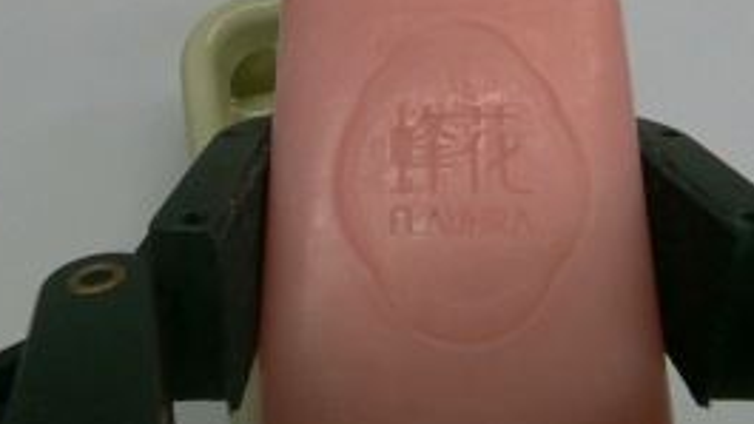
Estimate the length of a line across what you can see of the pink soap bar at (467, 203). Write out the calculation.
True size ≈ 4.8 cm
Endpoints: (271, 203), (641, 203)
Size in pixels = 641 − 271 = 370 px
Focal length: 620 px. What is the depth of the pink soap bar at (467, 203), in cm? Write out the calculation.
Depth = focal length × true size ÷ size in pixels = 620 × 4.8 ÷ 370 = 8.0 cm
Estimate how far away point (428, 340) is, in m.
0.07
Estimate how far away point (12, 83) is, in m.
0.18
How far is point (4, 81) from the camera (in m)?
0.18
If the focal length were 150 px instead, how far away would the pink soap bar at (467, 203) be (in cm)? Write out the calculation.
Depth = focal length × true size ÷ size in pixels = 150 × 4.8 ÷ 370 = 1.9 cm
